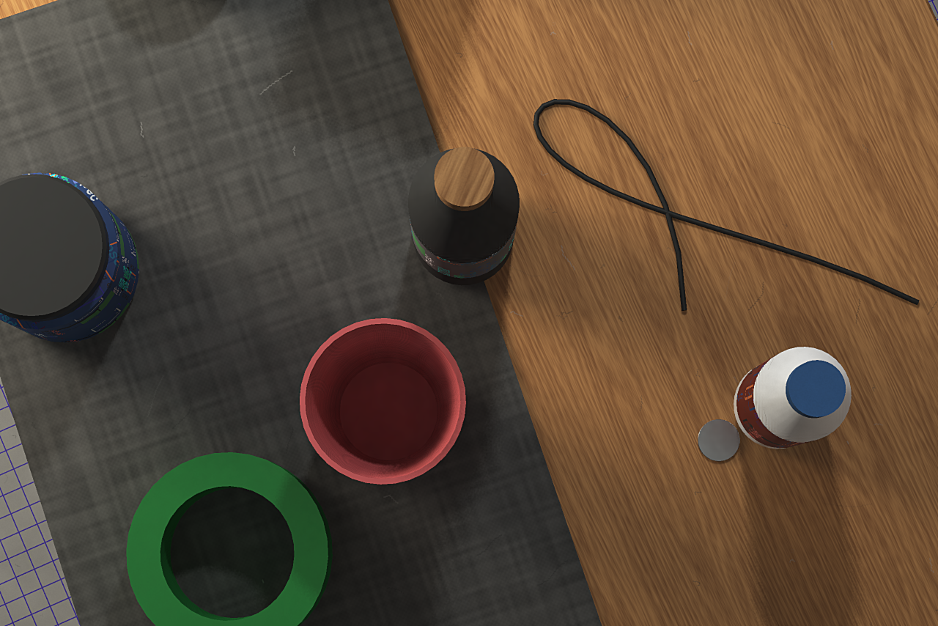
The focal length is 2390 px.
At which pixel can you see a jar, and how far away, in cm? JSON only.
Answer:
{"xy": [62, 259], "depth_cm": 130.3}

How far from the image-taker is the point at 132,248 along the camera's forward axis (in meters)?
1.39

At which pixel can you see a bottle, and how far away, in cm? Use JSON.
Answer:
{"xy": [793, 398], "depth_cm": 125.7}

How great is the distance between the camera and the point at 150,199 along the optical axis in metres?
1.42

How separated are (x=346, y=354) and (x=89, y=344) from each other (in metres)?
0.17

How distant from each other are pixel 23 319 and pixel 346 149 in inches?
9.19

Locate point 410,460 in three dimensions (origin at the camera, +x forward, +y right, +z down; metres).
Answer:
(1.369, -0.033, 0.084)

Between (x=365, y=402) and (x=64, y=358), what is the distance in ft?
0.59

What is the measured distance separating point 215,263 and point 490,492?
8.35 inches

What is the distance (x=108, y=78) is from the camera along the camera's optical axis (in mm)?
1430

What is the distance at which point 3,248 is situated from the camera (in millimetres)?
1304

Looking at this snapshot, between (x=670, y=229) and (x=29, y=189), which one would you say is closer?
(x=29, y=189)

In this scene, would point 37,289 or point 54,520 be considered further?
point 54,520

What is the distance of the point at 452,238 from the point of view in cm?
126.2

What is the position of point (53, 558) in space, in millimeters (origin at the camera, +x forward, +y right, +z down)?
(2259, -393, 231)

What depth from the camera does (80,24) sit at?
1.43 metres

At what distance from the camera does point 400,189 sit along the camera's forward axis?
56.07 inches

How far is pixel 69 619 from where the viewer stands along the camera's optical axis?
225.4cm

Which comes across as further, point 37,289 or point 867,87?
point 867,87
